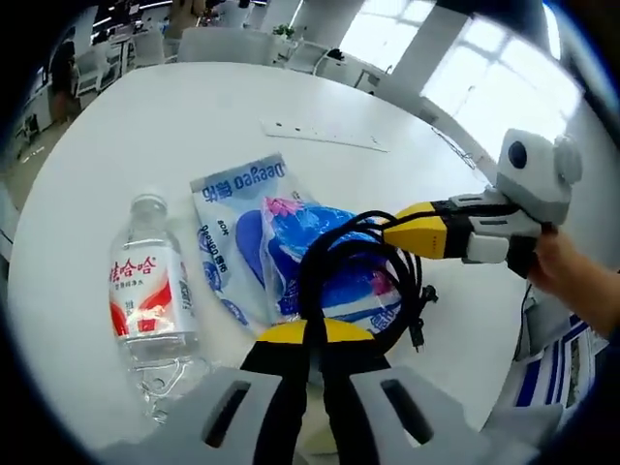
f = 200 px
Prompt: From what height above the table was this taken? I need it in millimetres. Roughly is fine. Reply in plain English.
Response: The camera is 158 mm above the table.

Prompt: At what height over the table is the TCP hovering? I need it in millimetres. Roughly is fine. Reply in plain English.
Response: The tool tip's height over the table is 36 mm.

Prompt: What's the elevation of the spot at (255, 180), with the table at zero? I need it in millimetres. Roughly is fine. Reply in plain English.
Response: Relative to the table, the height of the spot at (255, 180) is 19 mm.

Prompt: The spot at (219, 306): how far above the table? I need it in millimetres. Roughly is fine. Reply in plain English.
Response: Measured up from the table, the spot at (219, 306) is at 0 mm.

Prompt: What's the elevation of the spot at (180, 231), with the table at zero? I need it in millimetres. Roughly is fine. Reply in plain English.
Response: Relative to the table, the height of the spot at (180, 231) is 0 mm.

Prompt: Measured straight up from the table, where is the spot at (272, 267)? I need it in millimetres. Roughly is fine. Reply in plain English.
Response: The spot at (272, 267) is 34 mm above the table.

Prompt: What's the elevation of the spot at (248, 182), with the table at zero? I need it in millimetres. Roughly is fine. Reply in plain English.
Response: Measured up from the table, the spot at (248, 182) is at 19 mm.

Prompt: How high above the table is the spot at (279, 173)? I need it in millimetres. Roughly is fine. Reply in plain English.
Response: The spot at (279, 173) is 20 mm above the table.

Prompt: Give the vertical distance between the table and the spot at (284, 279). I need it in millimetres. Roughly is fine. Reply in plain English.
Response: Measured up from the table, the spot at (284, 279) is at 31 mm.

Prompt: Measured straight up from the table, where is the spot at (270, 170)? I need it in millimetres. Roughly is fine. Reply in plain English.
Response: Measured up from the table, the spot at (270, 170) is at 22 mm.

